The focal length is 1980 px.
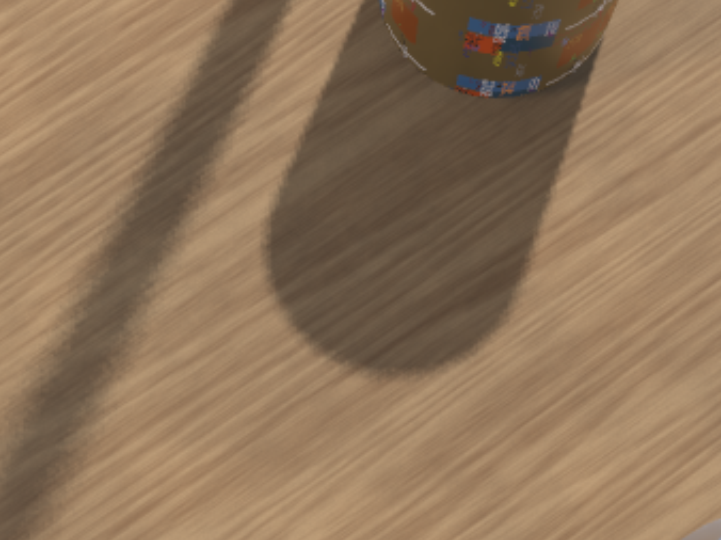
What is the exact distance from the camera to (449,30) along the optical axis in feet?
1.864

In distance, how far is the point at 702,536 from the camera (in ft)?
1.781

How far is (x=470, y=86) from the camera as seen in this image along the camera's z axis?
24.03 inches

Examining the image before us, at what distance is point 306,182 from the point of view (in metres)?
0.617

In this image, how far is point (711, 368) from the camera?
607 mm

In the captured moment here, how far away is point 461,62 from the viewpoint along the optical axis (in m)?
0.591
